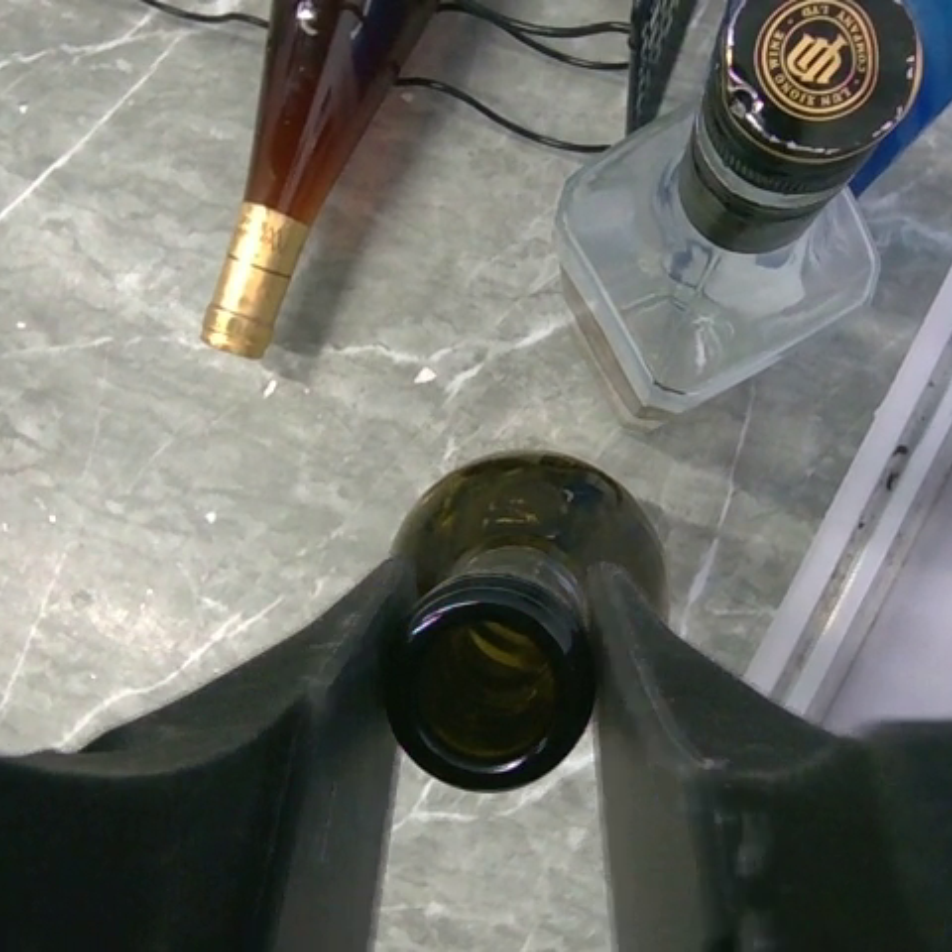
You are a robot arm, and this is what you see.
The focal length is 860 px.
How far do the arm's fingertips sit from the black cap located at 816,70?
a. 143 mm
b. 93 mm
b.
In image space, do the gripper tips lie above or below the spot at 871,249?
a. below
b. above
a.
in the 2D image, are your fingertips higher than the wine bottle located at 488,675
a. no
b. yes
b.
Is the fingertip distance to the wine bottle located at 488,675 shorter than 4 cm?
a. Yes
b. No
a.
